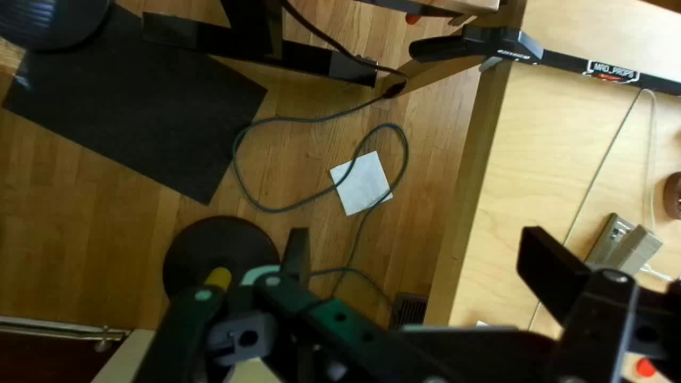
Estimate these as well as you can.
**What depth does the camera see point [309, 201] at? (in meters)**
1.165 m.

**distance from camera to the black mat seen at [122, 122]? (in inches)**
42.0 in.

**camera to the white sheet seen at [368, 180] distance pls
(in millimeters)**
1168 mm.

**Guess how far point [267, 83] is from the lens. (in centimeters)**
111.1 cm.

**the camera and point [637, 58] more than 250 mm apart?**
Yes.

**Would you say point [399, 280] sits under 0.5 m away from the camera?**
No.

